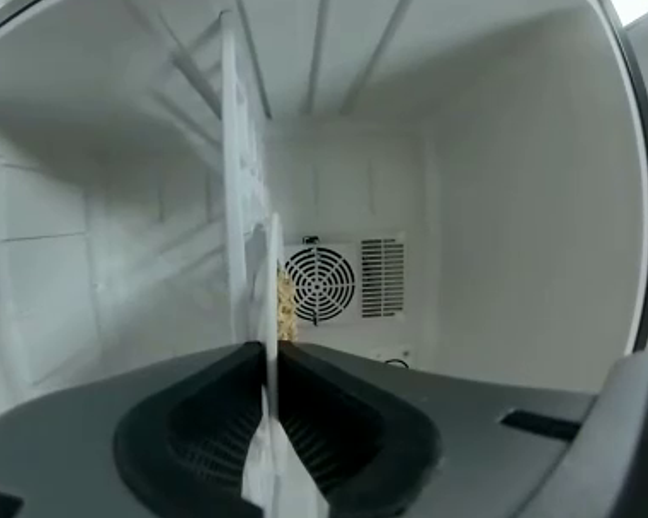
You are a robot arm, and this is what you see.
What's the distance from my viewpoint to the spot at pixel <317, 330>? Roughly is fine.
Somewhere near 0.28 m.
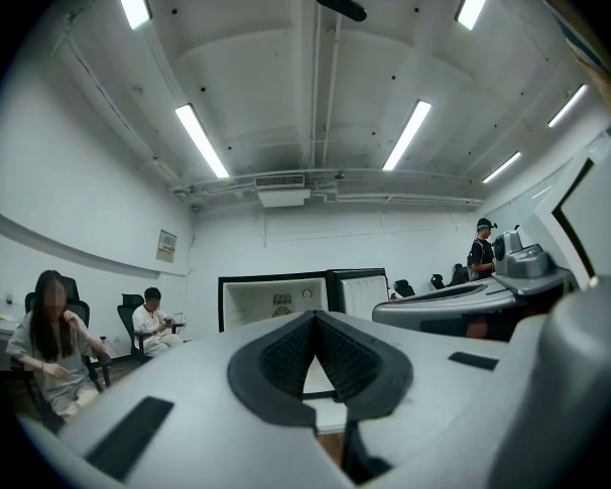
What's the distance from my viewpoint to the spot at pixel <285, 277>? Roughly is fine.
Somewhere near 0.52 m.
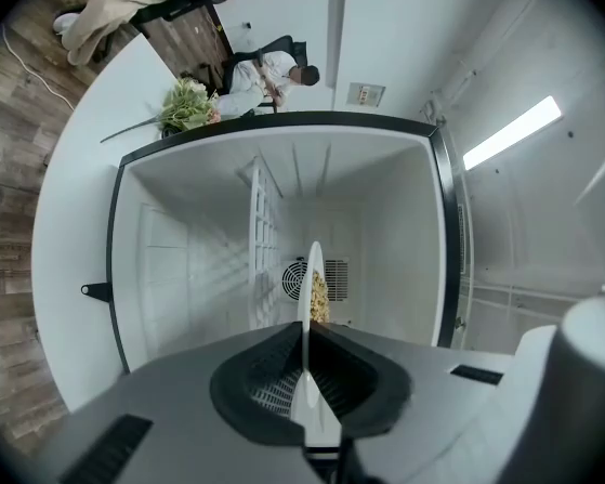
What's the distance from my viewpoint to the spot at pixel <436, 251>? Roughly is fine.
Somewhere near 0.14 m.
